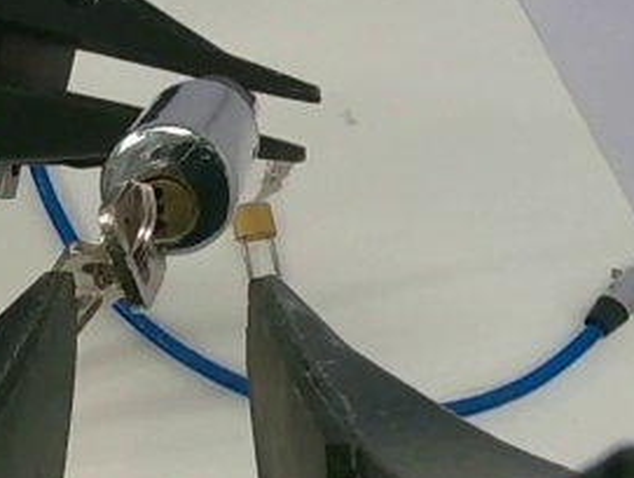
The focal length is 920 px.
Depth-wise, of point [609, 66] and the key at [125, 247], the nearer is the key at [125, 247].
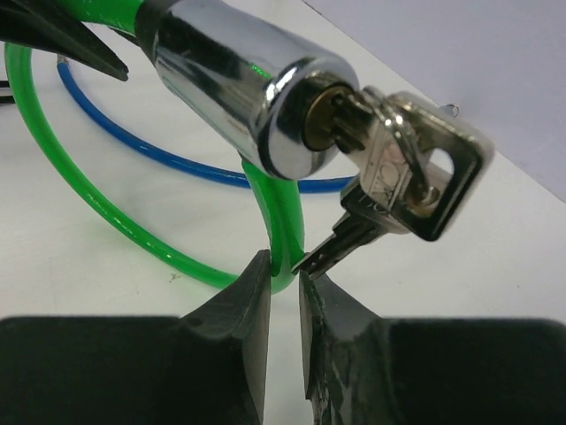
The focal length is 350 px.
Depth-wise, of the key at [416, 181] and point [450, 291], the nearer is the key at [416, 181].
